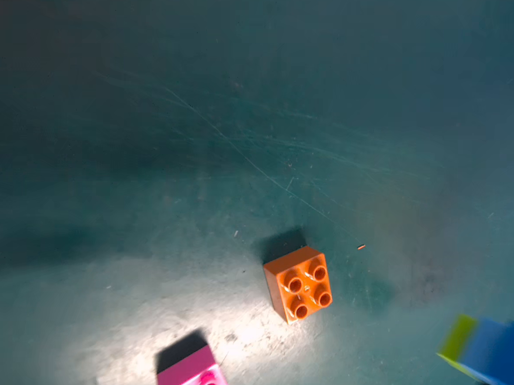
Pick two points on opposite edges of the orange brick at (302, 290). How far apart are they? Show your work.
Real size ≈ 3.4 cm
Edge pixels: (287, 254), (311, 312)
Size in the image = √((311 − 287)² + (312 − 254)²) = 63 px
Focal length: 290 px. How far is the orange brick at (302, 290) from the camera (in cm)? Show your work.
Depth = focal length × real size / size in the image = 290 × 3.4 / 63 = 15.7 cm
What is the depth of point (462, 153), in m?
0.22
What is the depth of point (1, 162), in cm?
11.1
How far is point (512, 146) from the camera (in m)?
0.25
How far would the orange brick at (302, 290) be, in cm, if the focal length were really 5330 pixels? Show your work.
Depth = focal length × real size / size in the image = 5330 × 3.4 / 63 = 287.7 cm
